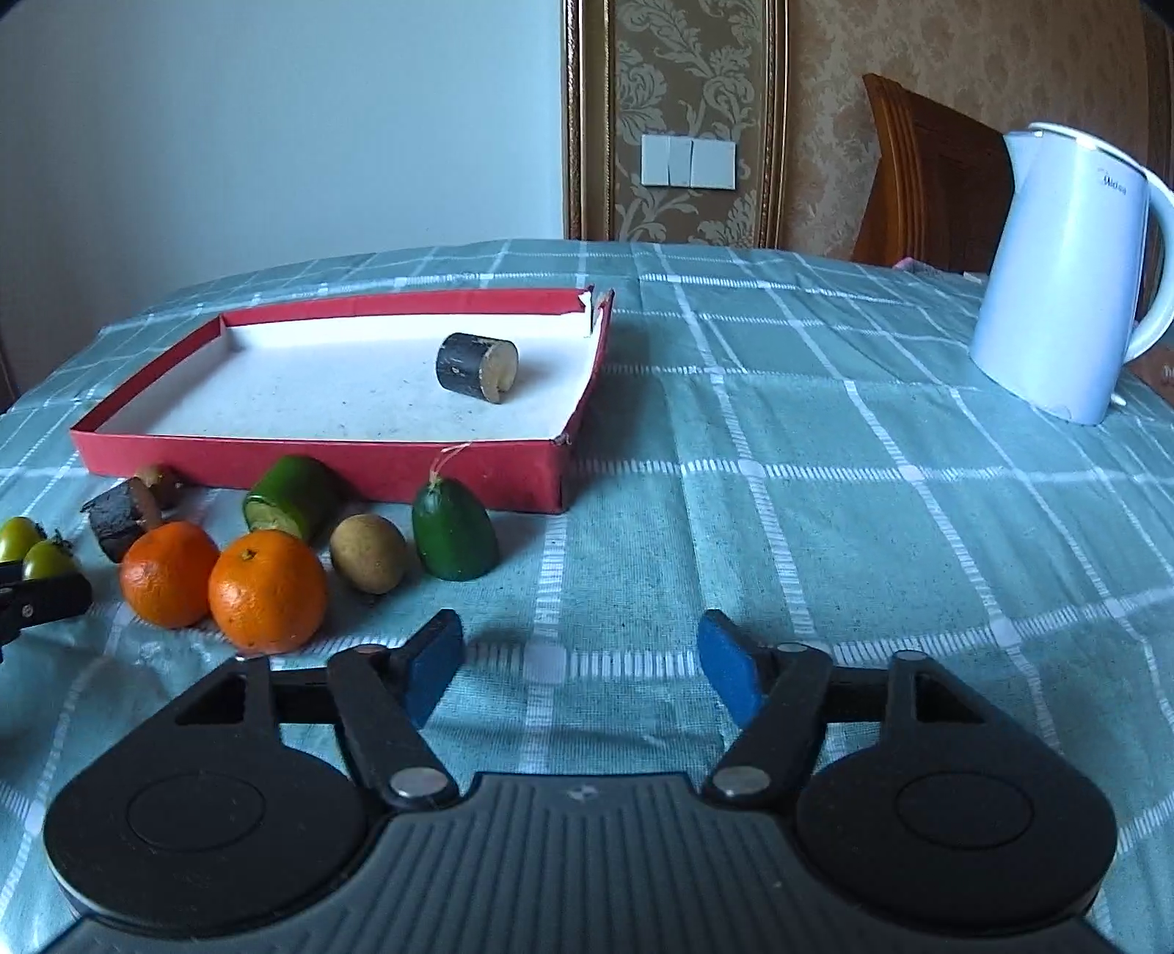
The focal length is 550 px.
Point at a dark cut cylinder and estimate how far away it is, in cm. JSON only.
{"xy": [475, 365], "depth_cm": 27.4}
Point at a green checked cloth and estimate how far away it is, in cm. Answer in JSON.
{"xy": [797, 455], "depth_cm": 25.7}
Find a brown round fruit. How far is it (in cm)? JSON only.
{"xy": [368, 548], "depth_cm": 17.7}
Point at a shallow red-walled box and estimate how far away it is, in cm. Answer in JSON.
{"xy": [328, 379], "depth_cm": 32.3}
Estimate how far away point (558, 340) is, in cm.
35.6
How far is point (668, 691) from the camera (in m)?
0.156
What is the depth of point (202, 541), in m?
0.169
